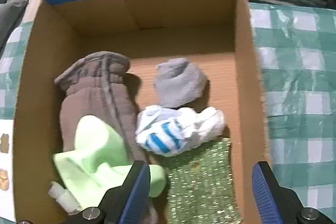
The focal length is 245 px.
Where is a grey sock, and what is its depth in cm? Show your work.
Location: (179, 83)
Opposite edges: (154, 87), (207, 77)
Apparent size = sqrt((207 - 154)^2 + (87 - 77)^2) = 54 px
Real size: about 6.0 cm
Distance = focal length * real size / apparent size = 245 * 6.0 / 54 = 27.2 cm
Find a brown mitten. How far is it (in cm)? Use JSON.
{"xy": [97, 93], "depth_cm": 24.8}
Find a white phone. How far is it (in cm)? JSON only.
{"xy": [1, 165], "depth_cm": 28.0}
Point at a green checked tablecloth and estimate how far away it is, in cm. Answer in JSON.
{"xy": [321, 81], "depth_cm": 29.2}
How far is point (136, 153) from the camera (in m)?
0.257
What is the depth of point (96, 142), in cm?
22.5
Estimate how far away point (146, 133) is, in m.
0.233
